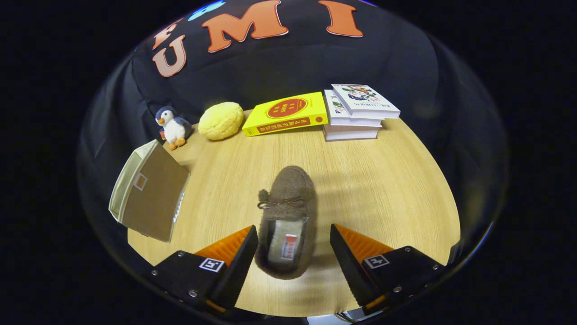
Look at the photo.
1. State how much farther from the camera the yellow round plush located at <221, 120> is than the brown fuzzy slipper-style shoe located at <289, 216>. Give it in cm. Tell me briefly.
22 centimetres farther.
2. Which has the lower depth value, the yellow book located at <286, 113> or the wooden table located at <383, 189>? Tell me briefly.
The wooden table is in front.
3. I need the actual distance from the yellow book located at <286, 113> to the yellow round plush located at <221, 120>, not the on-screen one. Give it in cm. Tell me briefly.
Somewhere around 21 centimetres.
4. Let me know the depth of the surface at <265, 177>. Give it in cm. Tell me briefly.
That's 34 centimetres.
